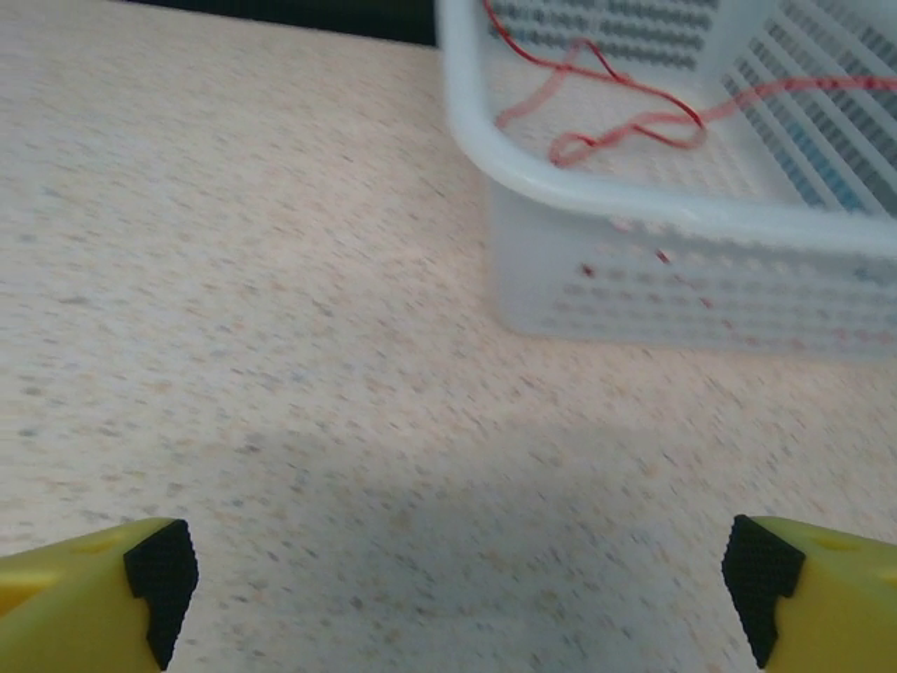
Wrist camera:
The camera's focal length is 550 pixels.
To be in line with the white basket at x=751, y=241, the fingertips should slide three inches to the right.
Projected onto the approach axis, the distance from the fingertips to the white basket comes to three inches.
